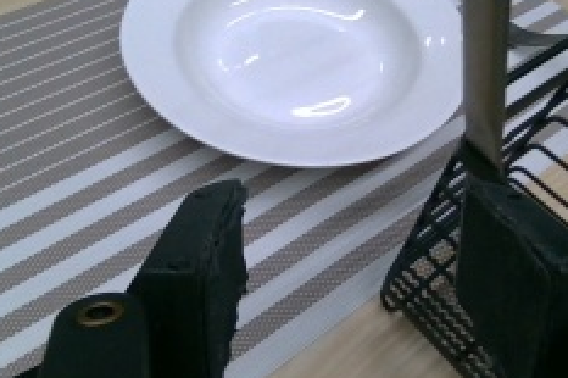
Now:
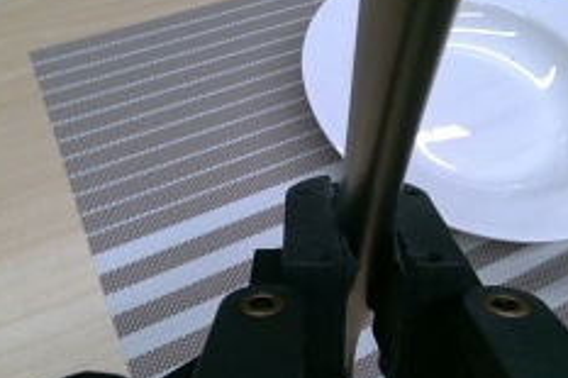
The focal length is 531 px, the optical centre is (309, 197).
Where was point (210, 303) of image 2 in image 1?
[46, 273]
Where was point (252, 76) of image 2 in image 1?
[85, 62]
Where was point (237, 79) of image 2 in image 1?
[70, 66]
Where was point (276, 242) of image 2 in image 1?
[112, 208]
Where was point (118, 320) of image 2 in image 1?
out of view
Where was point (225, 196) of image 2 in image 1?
[59, 173]
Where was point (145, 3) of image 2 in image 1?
out of view
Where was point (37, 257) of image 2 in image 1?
out of view
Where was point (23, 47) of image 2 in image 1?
out of view
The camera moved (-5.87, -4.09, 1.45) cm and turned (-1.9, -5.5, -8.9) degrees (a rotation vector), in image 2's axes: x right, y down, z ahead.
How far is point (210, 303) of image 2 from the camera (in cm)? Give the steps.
In image 1: (46, 273)
Lens distortion: small
Without the rotation = (46, 273) rotated by (1.9, 5.5, 8.9) degrees = (101, 217)
Parallax in x = 101 − 210 = -109 px
Pixels from centre = 101 − 309 = -208 px
Depth = (focal length × move right − pixels from centre × move ahead) / parallax = (531 × (-5.87) − (-208) × 1.45) / (-109) = (-3116.97 − (-301.6)) / (-109) = -2815.37 / (-109) = 25.8 cm
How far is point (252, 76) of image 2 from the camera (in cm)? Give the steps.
In image 1: (85, 62)
Lens distortion: small
Without the rotation = (85, 62) rotated by (1.9, 5.5, 8.9) degrees = (165, 19)
Parallax in x = 165 − 252 = -87 px
Pixels from centre = 165 − 309 = -144 px
Depth = (focal length × move right − pixels from centre × move ahead) / parallax = (531 × (-5.87) − (-144) × 1.45) / (-87) = (-3116.97 − (-208.8)) / (-87) = -2908.17 / (-87) = 33.4 cm
